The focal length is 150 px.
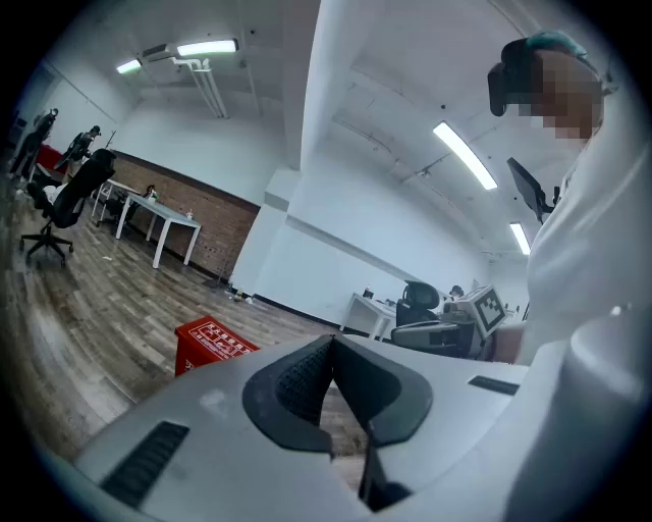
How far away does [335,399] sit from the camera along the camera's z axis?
987mm

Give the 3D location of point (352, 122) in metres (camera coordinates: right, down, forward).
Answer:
(0.382, -2.159, 1.938)

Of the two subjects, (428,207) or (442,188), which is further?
(428,207)

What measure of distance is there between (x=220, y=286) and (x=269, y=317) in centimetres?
91.5

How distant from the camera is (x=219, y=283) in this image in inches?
83.41

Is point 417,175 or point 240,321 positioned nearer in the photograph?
point 240,321

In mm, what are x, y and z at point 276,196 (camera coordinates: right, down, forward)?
(-744, -913, 2054)

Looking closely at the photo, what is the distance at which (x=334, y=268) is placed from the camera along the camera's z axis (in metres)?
2.543

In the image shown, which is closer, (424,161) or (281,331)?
(281,331)

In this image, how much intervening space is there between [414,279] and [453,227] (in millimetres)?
1643

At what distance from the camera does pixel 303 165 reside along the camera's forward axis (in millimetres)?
2059

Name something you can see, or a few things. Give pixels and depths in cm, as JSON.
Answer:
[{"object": "box", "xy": [211, 343], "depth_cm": 44.2}]

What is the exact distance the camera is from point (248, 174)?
215.0 cm

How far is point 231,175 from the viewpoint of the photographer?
2.089m

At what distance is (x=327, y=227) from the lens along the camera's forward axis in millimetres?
2395

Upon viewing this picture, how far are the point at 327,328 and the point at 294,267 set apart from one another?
114.1cm

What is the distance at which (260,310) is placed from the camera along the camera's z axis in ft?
6.569

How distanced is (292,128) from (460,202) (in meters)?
3.197
